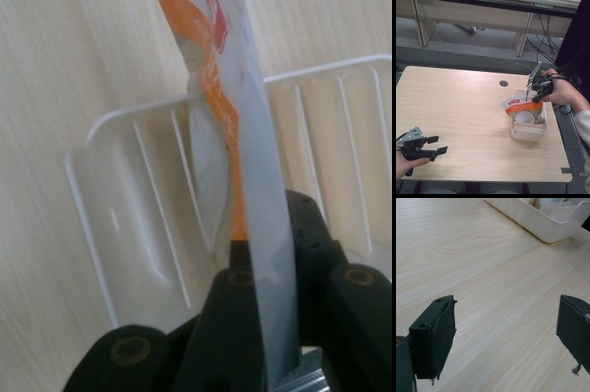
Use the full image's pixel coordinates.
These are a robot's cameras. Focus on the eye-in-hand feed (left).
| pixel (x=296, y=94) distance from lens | 0.27 m. |
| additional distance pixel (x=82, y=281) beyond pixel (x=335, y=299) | 0.23 m. |
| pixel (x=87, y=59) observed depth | 0.27 m. |
